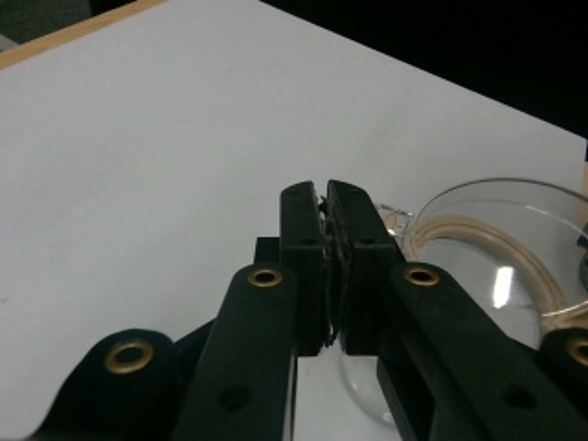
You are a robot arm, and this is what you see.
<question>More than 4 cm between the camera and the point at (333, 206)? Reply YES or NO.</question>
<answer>YES</answer>
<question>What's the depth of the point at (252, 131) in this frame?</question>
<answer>About 35.7 cm</answer>
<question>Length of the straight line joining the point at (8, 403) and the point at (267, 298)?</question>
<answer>About 19.2 cm</answer>
